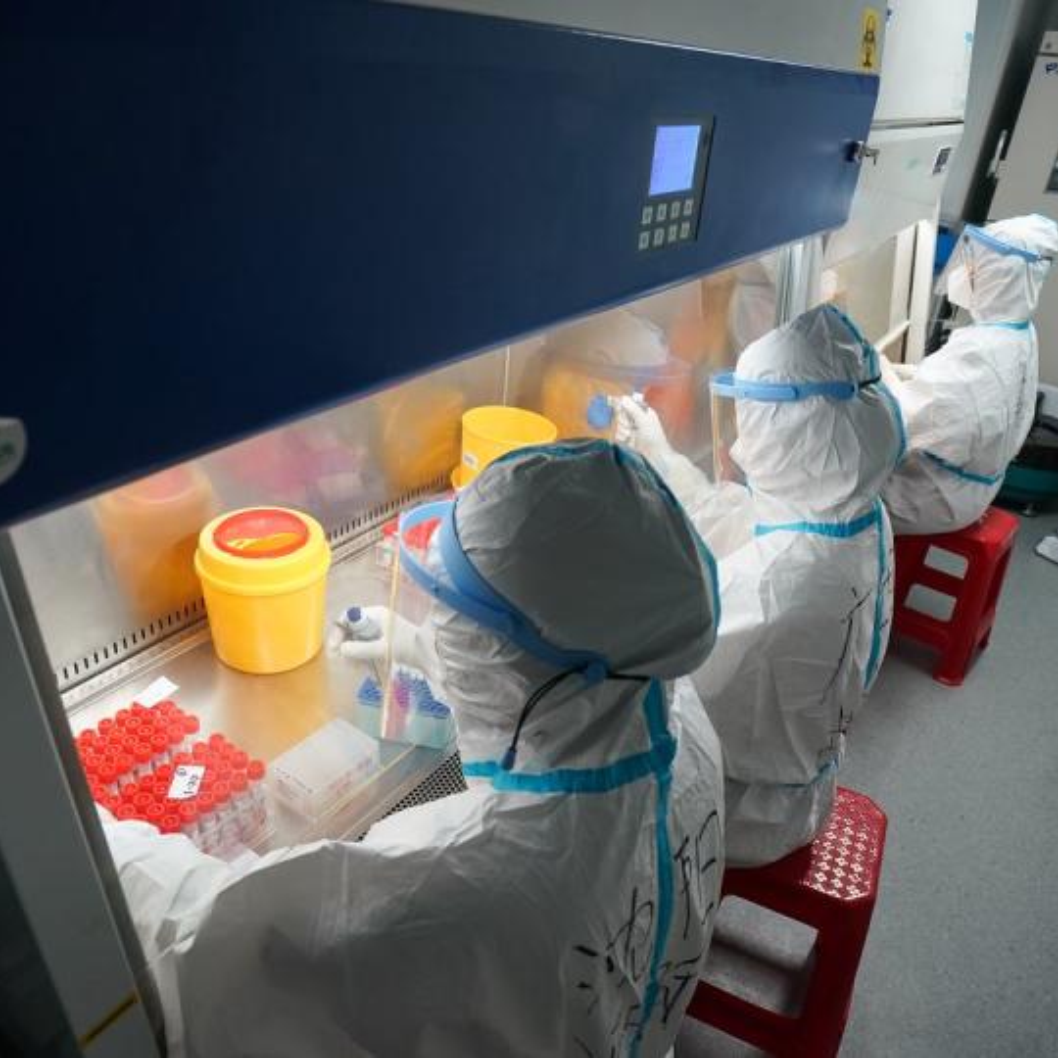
point-to-point distance the yellow bin at (263,586)–the worker in white protective suit at (790,569): 0.80 m
the point at (486,569) distance from lens: 0.98 m
depth at the red lid on yellow container: 1.36 m
the yellow bin at (263,586) distance from viewpoint: 1.31 m
the point at (774,586)/the point at (610,547) closer to camera: The point at (610,547)
